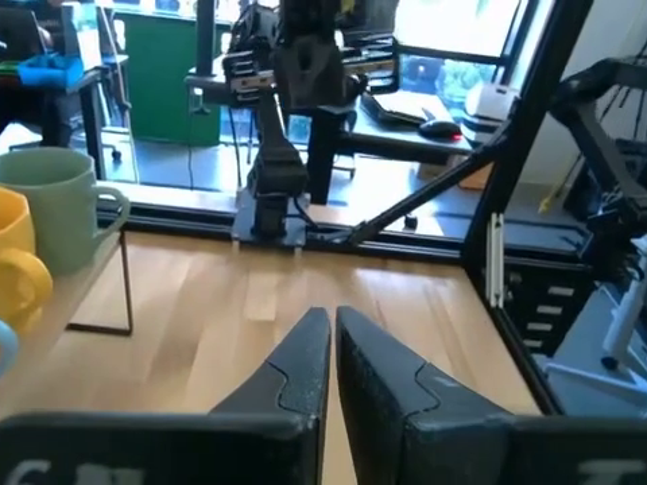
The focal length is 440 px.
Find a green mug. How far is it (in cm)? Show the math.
Pixel: (46, 173)
Edge pixels: (27, 150), (97, 247)
Size in pixels = √((97 − 27)² + (247 − 150)²) = 120 px
Physical size ≈ 10.8 cm
Distance from the camera = focal length × physical size ÷ size in pixels = 440 × 10.8 ÷ 120 = 39.6 cm
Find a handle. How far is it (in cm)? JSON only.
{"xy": [103, 190], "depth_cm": 40.2}
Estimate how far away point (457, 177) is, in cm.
69.4
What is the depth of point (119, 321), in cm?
57.5
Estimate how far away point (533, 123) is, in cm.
63.9
